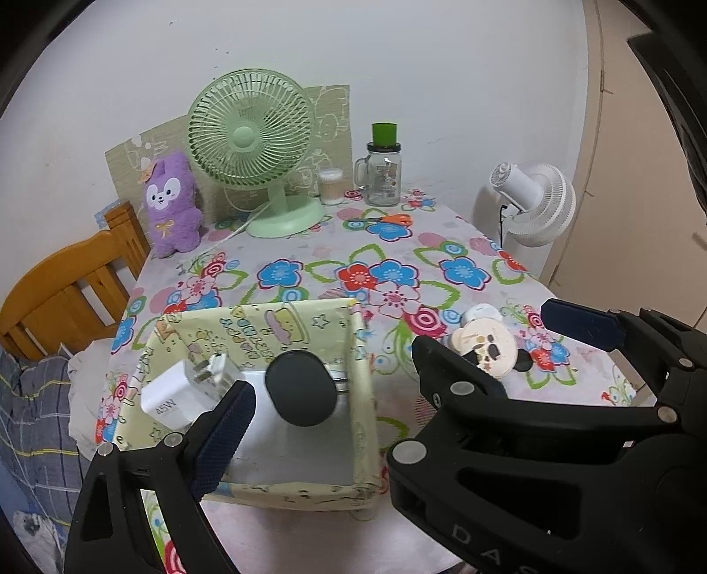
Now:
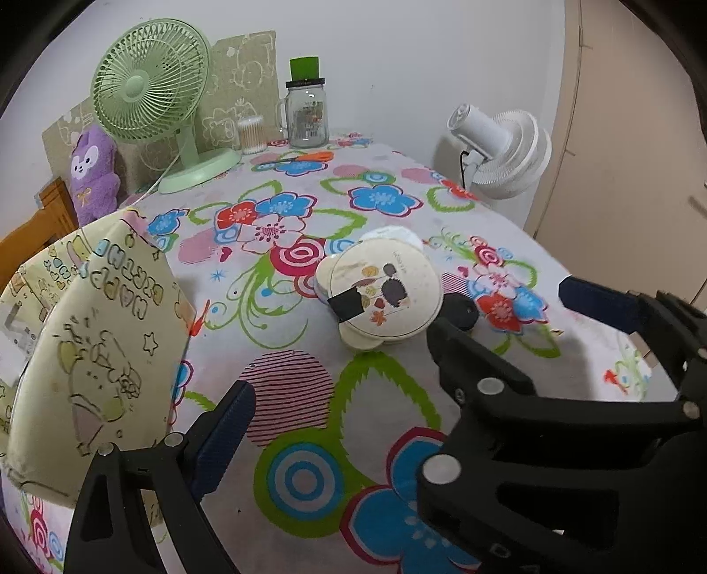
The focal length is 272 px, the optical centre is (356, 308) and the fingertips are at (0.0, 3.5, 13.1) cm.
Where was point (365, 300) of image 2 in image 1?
[479, 357]
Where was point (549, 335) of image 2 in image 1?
[570, 372]
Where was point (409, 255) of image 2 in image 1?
[499, 329]
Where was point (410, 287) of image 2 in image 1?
[501, 348]
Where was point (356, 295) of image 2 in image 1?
[475, 354]
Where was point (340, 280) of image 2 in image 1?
[465, 344]
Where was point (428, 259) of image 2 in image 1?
[509, 331]
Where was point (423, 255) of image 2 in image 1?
[505, 328]
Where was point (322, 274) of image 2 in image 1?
[454, 341]
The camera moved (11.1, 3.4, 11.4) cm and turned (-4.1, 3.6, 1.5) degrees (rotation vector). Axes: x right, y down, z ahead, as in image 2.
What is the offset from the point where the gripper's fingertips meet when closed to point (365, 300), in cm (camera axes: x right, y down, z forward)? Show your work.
In image 1: (479, 357)
Lens distortion: too large to triangulate
Depth by eye ≈ 16.3 cm
Right of the camera = (x - centre x) · depth / focal length = (365 - 356) · 16.3 / 272 = 0.5 cm
Down from the camera = (y - centre y) · depth / focal length = (300 - 308) · 16.3 / 272 = -0.5 cm
Offset = (right, down, depth) - fingertips = (0.5, -0.5, 16.3) - (0.0, 3.5, 13.1) = (0.5, -4.0, 3.2) cm
Between the fingers? no
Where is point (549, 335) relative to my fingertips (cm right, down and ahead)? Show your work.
In image 1: (570, 372)
Lens distortion: too large to triangulate
Depth by eye ≈ 16.3 cm
Right of the camera ≈ 14.3 cm
Down from the camera ≈ 2.0 cm
Offset = (right, down, depth) - fingertips = (14.3, 2.0, 16.3) - (0.0, 3.5, 13.1) = (14.3, -1.5, 3.2) cm
Between the fingers? no
